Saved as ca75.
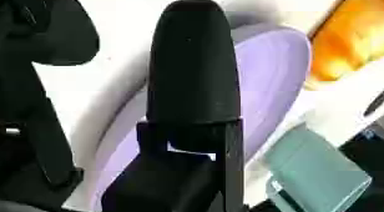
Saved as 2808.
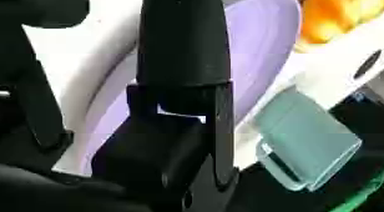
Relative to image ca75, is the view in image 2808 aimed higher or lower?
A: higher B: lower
B
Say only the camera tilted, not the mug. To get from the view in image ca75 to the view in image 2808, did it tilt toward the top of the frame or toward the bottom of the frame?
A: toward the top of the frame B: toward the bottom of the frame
B
